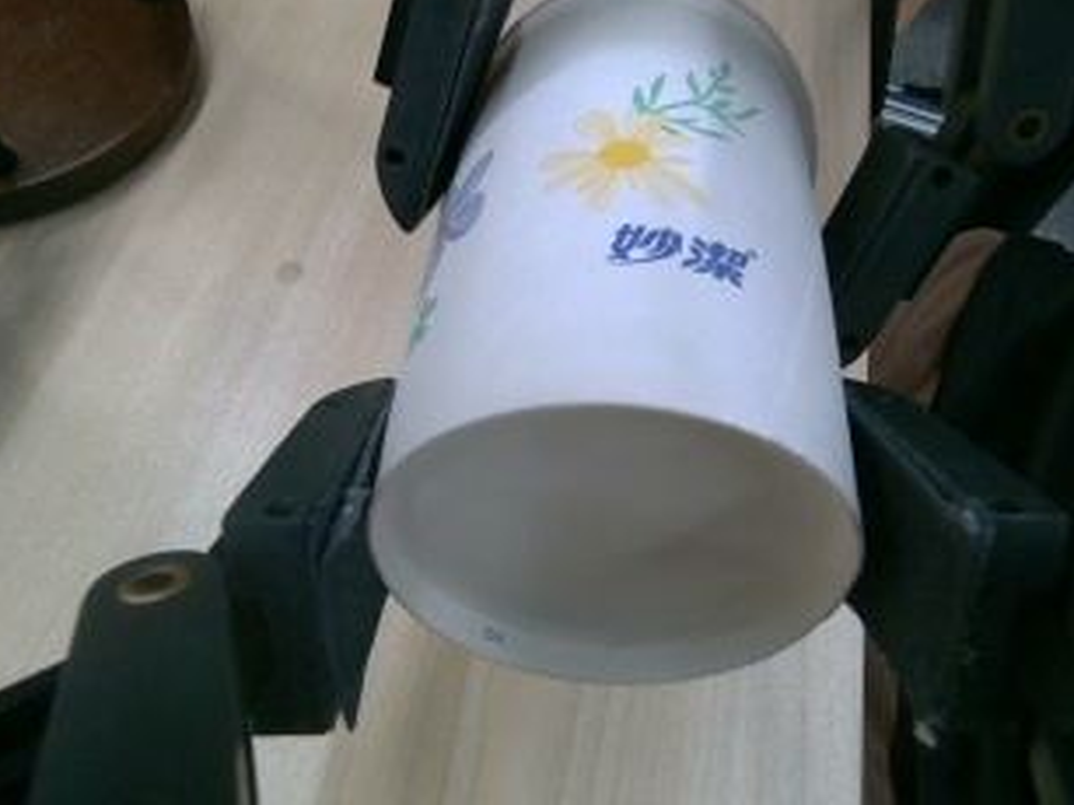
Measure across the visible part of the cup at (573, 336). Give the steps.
Actual span ≈ 4.3 cm
Edges: (410, 354), (831, 308)
Span in pixels = √((831 − 410)² + (354 − 308)²) = 424 px
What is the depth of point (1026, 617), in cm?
6.2
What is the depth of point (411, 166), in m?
0.11
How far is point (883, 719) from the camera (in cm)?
24.3
